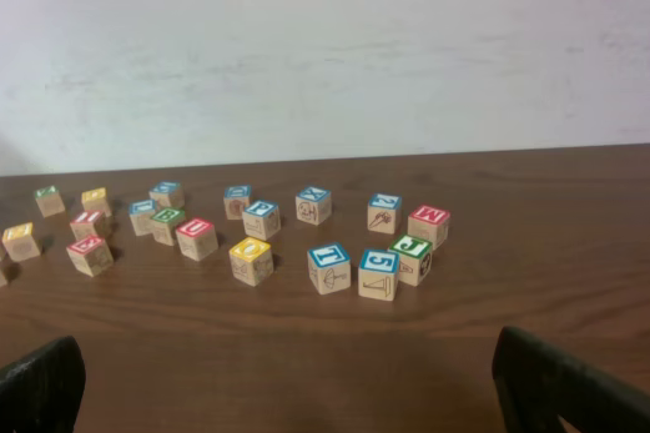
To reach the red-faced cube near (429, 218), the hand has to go right.
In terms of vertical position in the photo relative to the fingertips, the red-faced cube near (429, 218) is further up.
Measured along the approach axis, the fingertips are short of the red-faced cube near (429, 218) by 284 mm.
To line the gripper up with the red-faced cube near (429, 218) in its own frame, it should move 142 mm right and 87 mm down.
